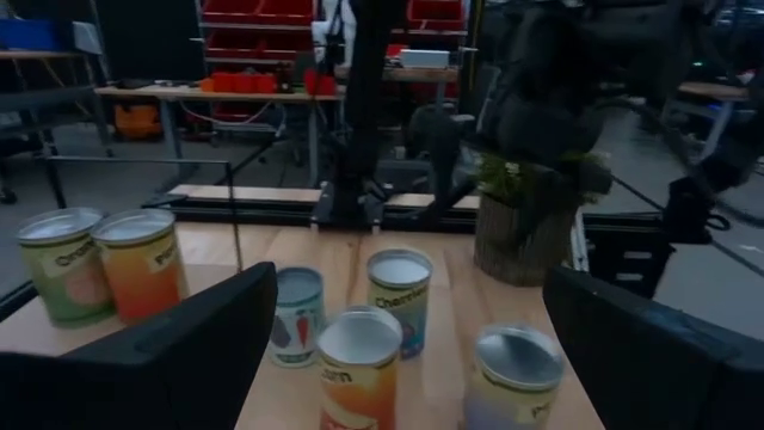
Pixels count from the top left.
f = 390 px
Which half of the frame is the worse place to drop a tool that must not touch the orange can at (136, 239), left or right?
Left.
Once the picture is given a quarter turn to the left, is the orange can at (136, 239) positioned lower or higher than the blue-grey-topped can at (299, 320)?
Lower.
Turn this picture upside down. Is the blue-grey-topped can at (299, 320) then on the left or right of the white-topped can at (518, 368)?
Right.
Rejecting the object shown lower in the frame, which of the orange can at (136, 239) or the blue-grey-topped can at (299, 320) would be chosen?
The orange can.
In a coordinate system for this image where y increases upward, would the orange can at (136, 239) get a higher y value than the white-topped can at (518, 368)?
Yes.
